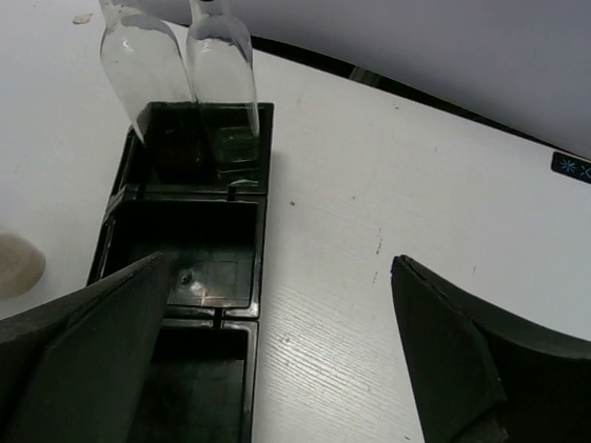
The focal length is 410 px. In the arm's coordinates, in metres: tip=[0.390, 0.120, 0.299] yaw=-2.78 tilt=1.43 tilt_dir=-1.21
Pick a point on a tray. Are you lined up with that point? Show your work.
Tray: at (188, 265)
Going straight down, the gripper lands at: (288, 386)
Gap right in the picture: about -0.112 m
Gap up in the picture: about 0.122 m
Picture right, in the arm's axes = (cos(yaw), sin(yaw)) = (cos(-2.78), sin(-2.78)) = (-0.935, -0.354)
Picture up, in the arm's axes = (-sin(yaw), cos(yaw)) = (0.354, -0.935)
Move = gap right * picture right + gap up * picture up = -0.112 * (-0.935, -0.354) + 0.122 * (0.354, -0.935) = (0.148, -0.074) m
Target = tip + move = (0.390, 0.120) + (0.148, -0.074) = (0.538, 0.046) m
Length of the move = sqrt(0.148^2 + (-0.074)^2) = 0.165 m
Lined up (within 0.02 m)? 0.165 >= 0.02, so no
